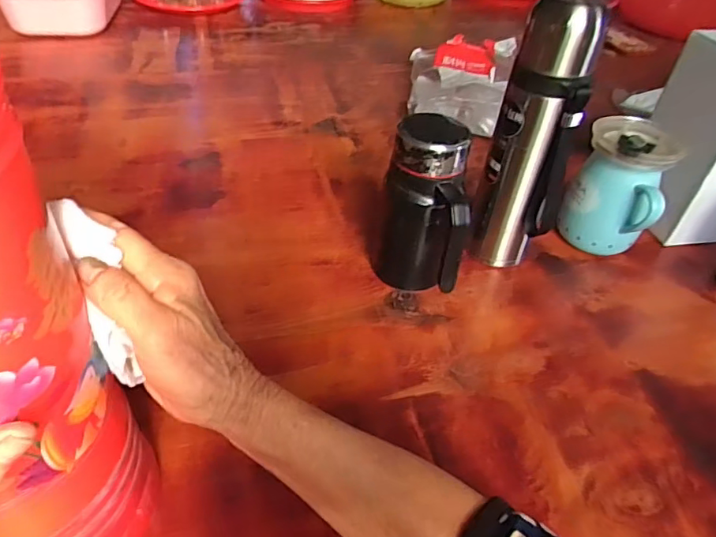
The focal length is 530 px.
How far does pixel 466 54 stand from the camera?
89.1 centimetres

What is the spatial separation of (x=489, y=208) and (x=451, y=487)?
0.307 meters

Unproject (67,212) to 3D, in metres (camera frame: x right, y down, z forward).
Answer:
(-0.139, -0.027, 0.248)

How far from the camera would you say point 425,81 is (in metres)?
0.827

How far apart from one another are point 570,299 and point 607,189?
11.4cm

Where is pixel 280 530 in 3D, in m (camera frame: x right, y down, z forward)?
(-0.050, 0.168, 0.339)

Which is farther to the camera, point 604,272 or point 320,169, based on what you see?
point 320,169

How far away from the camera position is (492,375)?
45.6 cm

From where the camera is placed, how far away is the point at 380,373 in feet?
1.467

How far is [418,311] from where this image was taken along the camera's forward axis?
505 mm

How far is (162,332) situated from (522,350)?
33.3 centimetres

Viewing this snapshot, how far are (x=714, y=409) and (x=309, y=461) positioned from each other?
14.46 inches

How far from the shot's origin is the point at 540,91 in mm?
447

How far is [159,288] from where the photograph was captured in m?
0.260

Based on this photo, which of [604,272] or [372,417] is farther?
[604,272]

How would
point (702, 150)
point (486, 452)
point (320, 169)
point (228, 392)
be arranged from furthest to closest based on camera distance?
point (320, 169), point (702, 150), point (486, 452), point (228, 392)

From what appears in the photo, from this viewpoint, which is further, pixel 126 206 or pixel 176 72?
pixel 176 72

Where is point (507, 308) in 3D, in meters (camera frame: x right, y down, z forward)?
(0.142, 0.038, 0.518)

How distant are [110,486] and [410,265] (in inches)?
12.66

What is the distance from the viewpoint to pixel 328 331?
0.478 metres

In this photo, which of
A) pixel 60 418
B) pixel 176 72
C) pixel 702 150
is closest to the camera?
pixel 60 418

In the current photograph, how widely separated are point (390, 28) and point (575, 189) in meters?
0.721

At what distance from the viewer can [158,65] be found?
3.001ft
